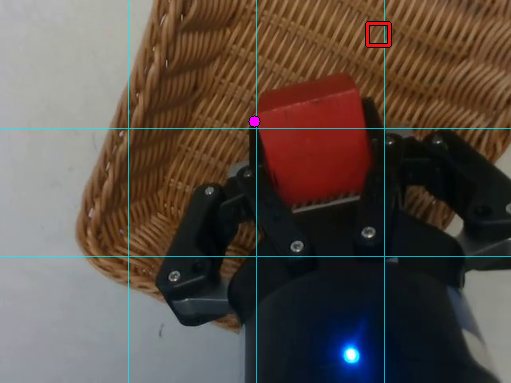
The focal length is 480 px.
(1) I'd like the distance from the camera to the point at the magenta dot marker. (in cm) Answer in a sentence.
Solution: From the viewpoint of this photo, the point at the magenta dot marker is 30.4 centimetres away.
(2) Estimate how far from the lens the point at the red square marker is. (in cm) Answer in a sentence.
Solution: The depth at the point at the red square marker is 27.6 centimetres.
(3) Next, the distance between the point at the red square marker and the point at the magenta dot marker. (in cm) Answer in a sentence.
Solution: The vector from the point at the red square marker to the point at the magenta dot marker has a length of 8.8 centimetres.
